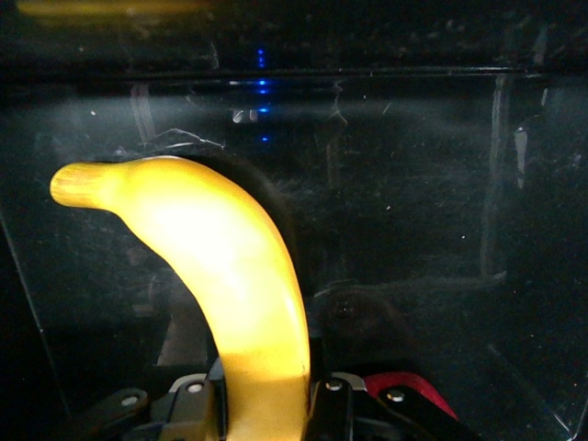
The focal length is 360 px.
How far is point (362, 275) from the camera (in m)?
0.172
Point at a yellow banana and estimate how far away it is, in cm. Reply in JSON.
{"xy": [193, 215], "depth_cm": 11.4}
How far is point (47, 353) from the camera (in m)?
0.178
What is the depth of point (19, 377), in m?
0.173
